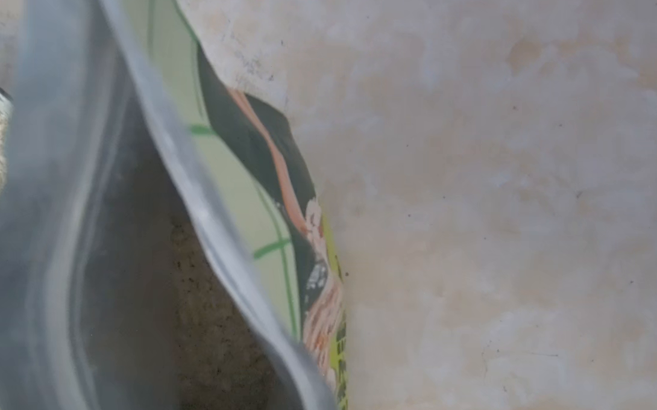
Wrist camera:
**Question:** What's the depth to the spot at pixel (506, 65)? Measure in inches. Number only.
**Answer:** 10.7

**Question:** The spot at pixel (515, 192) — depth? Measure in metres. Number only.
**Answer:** 0.268

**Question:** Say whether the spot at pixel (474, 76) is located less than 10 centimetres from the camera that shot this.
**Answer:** No

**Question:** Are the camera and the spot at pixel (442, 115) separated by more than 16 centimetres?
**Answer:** Yes

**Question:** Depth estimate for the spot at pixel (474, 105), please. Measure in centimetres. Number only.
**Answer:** 26.8

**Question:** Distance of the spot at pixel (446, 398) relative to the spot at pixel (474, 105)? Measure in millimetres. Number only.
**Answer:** 162

